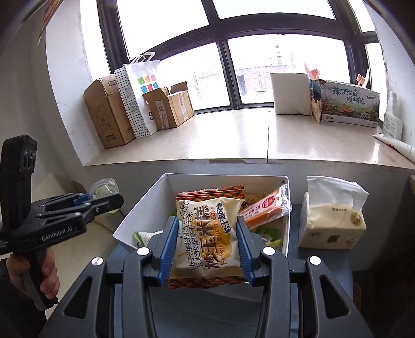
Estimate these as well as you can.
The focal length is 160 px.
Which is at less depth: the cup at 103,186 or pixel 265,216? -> cup at 103,186
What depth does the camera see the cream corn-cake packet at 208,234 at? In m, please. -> 0.103
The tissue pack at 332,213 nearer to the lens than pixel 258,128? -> yes
